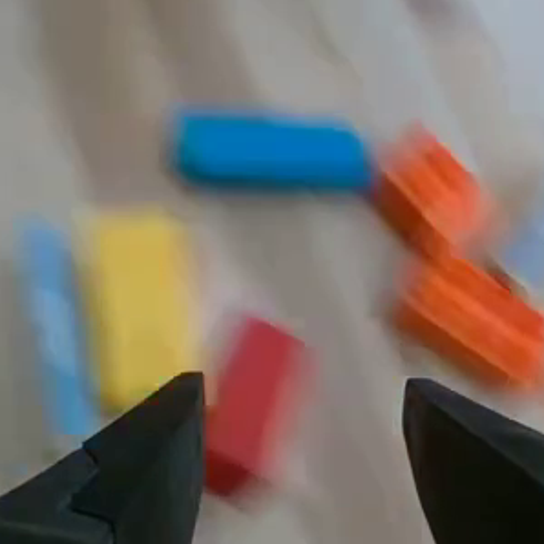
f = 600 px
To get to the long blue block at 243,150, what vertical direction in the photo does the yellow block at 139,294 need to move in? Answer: Up
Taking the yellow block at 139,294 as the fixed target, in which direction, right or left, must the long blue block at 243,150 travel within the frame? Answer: Left
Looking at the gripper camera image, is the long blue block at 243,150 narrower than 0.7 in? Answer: No
